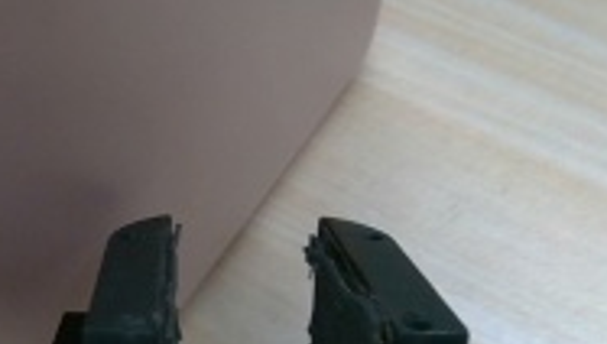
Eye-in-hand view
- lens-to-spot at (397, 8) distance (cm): 21.5
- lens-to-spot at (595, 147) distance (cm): 19.0
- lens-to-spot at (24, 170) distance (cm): 7.2
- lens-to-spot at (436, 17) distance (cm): 21.3
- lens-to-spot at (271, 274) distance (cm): 16.4
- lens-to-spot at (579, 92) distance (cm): 19.9
